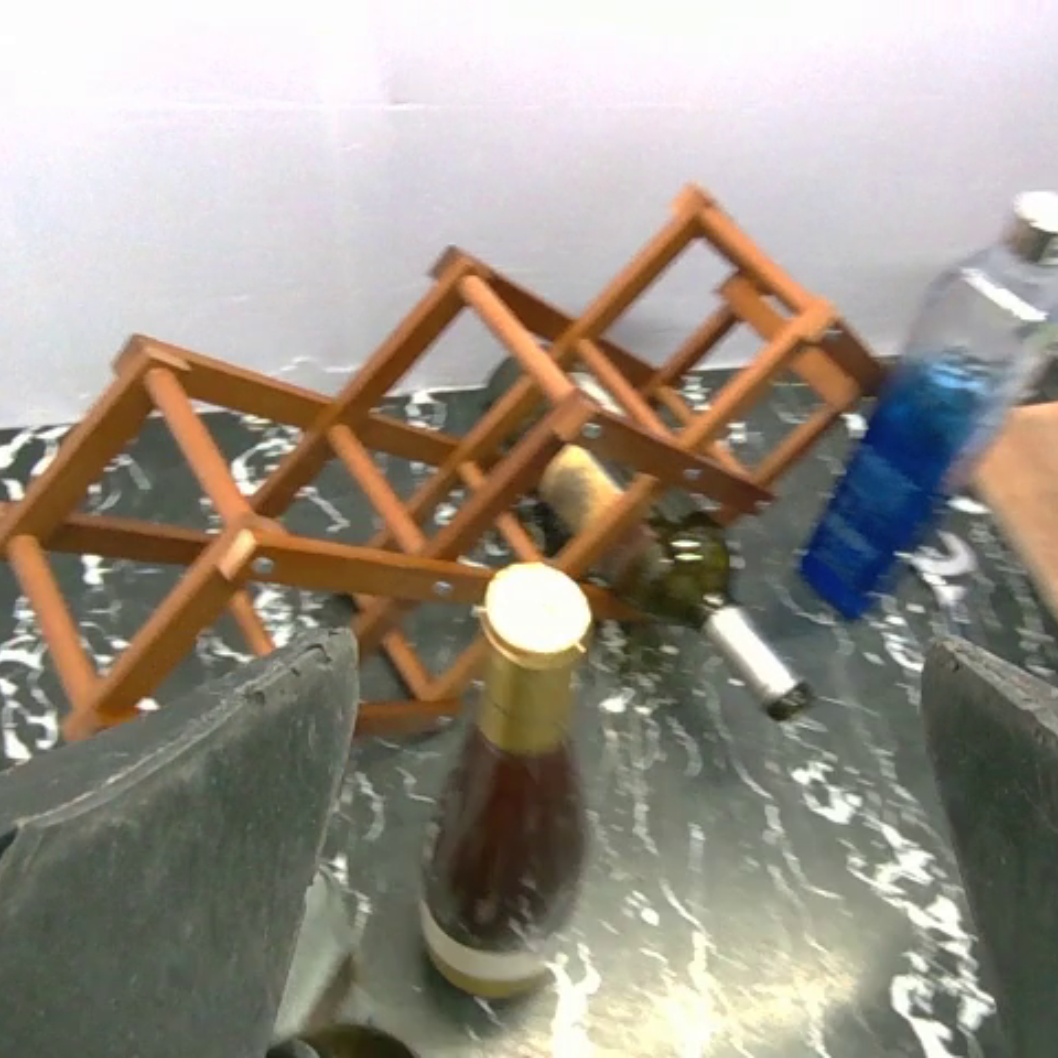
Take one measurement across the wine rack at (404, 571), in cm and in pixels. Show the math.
True size: about 44.5 cm
Edge pixels: (30, 601), (877, 364)
Size in pixels = sqrt((877 - 30)^2 + (601 - 364)^2) = 880 px
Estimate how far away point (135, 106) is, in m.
0.523
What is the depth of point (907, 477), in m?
0.571
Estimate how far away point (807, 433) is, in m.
0.600
